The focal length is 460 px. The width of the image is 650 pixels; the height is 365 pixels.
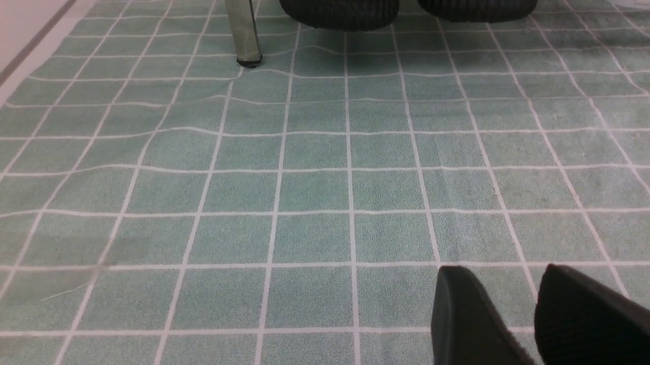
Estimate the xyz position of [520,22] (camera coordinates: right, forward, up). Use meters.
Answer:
(0.206, 0.492, 0.177)

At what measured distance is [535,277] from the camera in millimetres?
252

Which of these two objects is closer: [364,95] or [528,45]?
[364,95]

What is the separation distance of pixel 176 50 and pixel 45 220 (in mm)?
238

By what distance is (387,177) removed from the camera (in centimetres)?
31.7

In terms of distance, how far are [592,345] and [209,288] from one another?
20.0 centimetres

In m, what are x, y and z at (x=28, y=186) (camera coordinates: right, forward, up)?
(-0.208, 0.321, 0.001)

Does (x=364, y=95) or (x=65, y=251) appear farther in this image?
(x=364, y=95)

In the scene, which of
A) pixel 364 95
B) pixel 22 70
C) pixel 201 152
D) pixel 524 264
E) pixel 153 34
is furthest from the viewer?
pixel 153 34

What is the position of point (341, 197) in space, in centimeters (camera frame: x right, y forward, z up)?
(1.0, 30.4, -0.6)

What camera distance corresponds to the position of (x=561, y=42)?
0.46 m

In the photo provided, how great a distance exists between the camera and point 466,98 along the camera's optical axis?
1.270 feet

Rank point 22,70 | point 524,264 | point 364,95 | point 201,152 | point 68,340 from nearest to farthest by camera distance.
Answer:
point 68,340, point 524,264, point 201,152, point 364,95, point 22,70

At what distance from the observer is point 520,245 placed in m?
0.27

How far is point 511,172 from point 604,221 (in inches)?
2.50

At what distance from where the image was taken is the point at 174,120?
0.38 meters

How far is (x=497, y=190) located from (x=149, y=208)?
0.23m

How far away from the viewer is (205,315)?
241 millimetres

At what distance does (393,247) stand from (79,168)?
0.762 ft

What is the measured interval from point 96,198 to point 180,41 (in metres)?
0.24

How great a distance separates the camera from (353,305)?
24.3cm

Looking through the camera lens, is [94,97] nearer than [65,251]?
No

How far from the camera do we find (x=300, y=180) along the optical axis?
0.32 metres
